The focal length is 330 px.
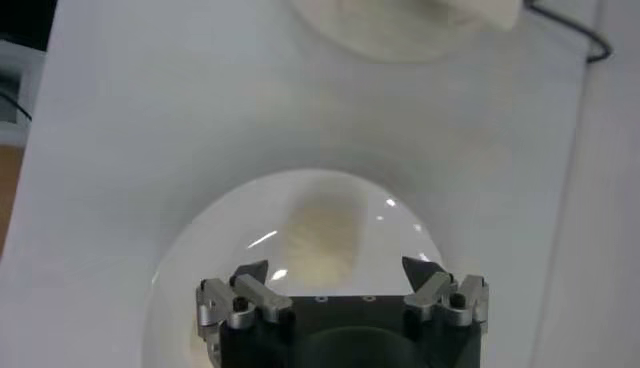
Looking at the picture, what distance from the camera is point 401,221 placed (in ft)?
1.14

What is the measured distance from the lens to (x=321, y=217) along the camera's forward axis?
33.6 cm

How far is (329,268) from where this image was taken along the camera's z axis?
1.121ft

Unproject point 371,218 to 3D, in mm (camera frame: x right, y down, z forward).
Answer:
(50, 32, 346)

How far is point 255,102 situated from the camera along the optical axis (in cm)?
32.7

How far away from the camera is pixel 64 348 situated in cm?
28.9

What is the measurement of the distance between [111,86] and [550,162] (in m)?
0.49

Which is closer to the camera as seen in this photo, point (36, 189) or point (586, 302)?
point (36, 189)

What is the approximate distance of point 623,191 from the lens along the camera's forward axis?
1.420ft

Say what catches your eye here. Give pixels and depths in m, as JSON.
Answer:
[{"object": "bun", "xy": [322, 237], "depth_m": 0.338}, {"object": "plate", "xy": [191, 260], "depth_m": 0.303}]

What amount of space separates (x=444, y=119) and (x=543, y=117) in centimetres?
13.8

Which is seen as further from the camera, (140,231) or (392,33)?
(392,33)

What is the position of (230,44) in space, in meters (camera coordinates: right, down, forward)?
(-0.091, -0.139, 0.321)

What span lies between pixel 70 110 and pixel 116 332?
20.2cm

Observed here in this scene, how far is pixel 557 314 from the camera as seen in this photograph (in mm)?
416

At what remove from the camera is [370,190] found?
336 mm

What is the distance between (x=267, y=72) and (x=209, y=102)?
64 mm

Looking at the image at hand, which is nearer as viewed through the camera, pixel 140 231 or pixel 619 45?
pixel 140 231
